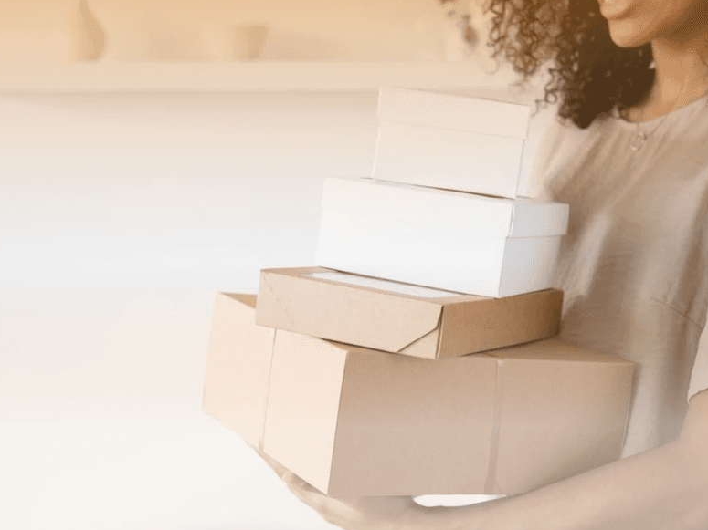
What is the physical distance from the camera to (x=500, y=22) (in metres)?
1.06

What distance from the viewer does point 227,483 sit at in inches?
70.3

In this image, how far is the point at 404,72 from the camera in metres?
1.70

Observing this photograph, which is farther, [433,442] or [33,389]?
[33,389]

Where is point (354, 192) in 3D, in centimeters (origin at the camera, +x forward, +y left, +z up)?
(67, 0, 5)

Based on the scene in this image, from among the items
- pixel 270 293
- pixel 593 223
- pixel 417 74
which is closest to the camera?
pixel 270 293

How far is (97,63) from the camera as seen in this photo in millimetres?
1808

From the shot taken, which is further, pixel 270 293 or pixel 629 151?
pixel 629 151

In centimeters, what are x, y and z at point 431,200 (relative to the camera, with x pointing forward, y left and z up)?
(66, -5, 4)

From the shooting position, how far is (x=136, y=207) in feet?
6.45

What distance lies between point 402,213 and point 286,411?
0.16m

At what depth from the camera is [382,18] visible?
169 cm

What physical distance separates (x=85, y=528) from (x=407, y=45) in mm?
1035

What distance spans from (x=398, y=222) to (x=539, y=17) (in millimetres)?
452

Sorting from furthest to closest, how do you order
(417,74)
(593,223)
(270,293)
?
1. (417,74)
2. (593,223)
3. (270,293)

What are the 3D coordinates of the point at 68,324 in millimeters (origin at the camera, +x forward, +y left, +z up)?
(1873, 549, -114)

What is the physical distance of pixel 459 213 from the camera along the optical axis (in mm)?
649

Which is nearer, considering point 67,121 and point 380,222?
point 380,222

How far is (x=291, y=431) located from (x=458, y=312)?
0.50 ft

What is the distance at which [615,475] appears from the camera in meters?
0.65

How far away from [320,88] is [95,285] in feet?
1.97

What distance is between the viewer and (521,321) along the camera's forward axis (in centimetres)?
69

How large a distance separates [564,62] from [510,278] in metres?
0.42
